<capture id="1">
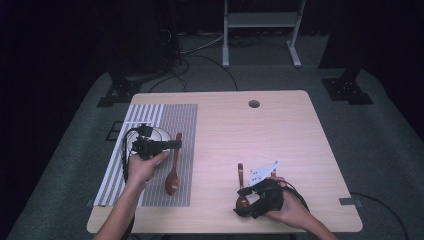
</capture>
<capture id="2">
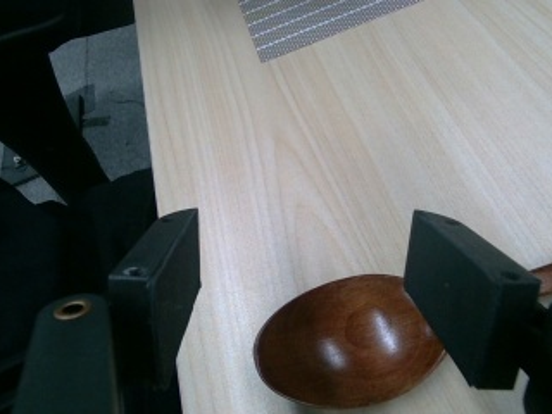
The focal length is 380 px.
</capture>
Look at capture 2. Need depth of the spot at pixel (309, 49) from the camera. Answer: The depth of the spot at pixel (309, 49) is 0.217 m.
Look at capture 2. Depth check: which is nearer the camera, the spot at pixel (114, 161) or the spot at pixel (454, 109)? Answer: When the spot at pixel (114, 161) and the spot at pixel (454, 109) are compared by distance to the camera, the closer is the spot at pixel (454, 109).
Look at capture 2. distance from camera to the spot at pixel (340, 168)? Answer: Relative to the camera, the spot at pixel (340, 168) sits at a depth of 0.175 m.
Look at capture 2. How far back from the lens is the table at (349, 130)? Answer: The depth of the table at (349, 130) is 0.184 m.
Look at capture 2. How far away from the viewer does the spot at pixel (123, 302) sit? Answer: Judging by eye, the spot at pixel (123, 302) is 0.067 m from the camera.
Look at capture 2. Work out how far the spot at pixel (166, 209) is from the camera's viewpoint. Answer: Looking through the camera, the spot at pixel (166, 209) is about 0.187 m away.
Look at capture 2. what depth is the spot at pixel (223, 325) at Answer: The distance between the lens and the spot at pixel (223, 325) is 0.153 m.
